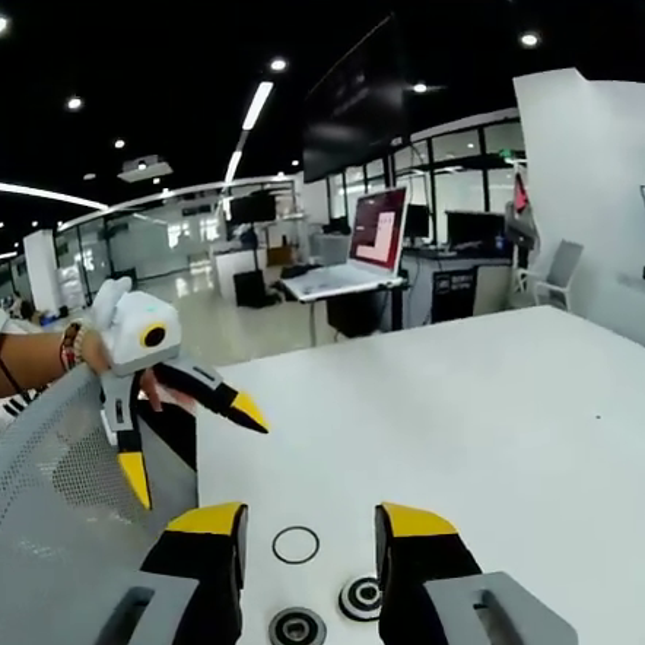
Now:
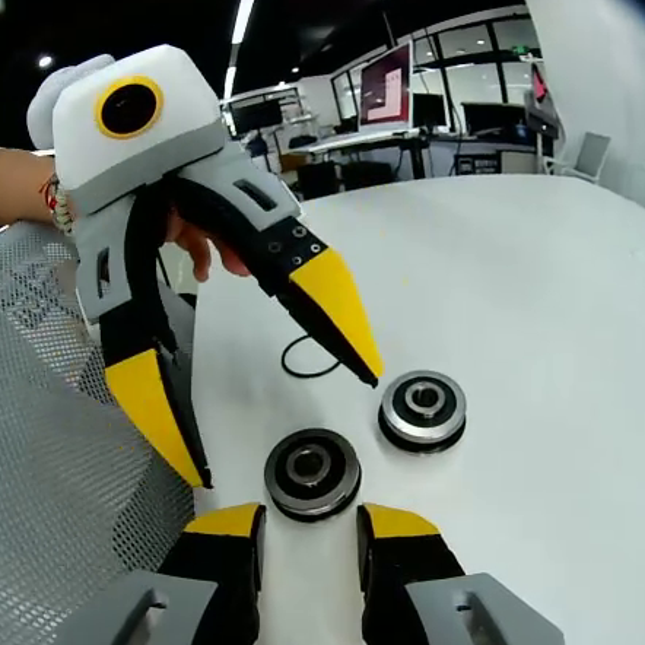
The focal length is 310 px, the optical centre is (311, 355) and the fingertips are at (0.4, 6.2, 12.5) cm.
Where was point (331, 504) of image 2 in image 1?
out of view
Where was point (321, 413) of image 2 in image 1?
[302, 592]
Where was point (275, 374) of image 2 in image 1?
[267, 557]
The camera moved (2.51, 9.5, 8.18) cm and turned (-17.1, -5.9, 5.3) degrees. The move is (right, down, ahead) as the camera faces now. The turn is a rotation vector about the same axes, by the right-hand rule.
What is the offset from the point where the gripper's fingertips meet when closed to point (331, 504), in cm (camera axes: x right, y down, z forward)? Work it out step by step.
Match in image 1: out of view, so can't triangulate
Depth by eye ≈ 11.3 cm
Right of the camera ≈ 0.8 cm
Down from the camera ≈ 5.9 cm
From the fingertips = (right, down, depth) - fingertips = (0.8, 5.9, 11.3) - (0.4, 6.2, 12.5) = (0.4, -0.3, -1.2) cm
Would closing now pinch that exact spot? yes
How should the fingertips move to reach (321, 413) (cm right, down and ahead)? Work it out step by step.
Match in image 1: (302, 592)
Lens distortion: too large to triangulate
Depth by eye ≈ 17.0 cm
Right of the camera = (x - centre x) · depth / focal length = (321 - 311) · 17.0 / 310 = 0.5 cm
Down from the camera = (y - centre y) · depth / focal length = (413 - 355) · 17.0 / 310 = 3.2 cm
From the fingertips = (right, down, depth) - fingertips = (0.5, 3.2, 17.0) - (0.4, 6.2, 12.5) = (0.1, -3.0, 4.5) cm
Would closing now pinch that exact spot? no
